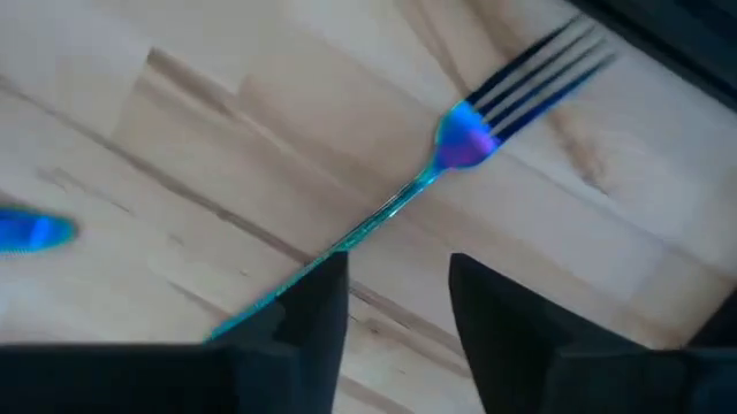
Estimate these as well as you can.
Question: Gripper-frame vertical error to the iridescent fork seen at 462,145?
Options: up 0.024 m | down 0.024 m
Answer: up 0.024 m

Question: How far forward of the tool tip is the iridescent fork seen at 462,145, along the tool axis?
Options: 0.020 m | 0.059 m | 0.034 m | 0.101 m
Answer: 0.059 m

Question: Is the tool tip left of the iridescent fork seen at 462,145?
Options: No | Yes
Answer: Yes

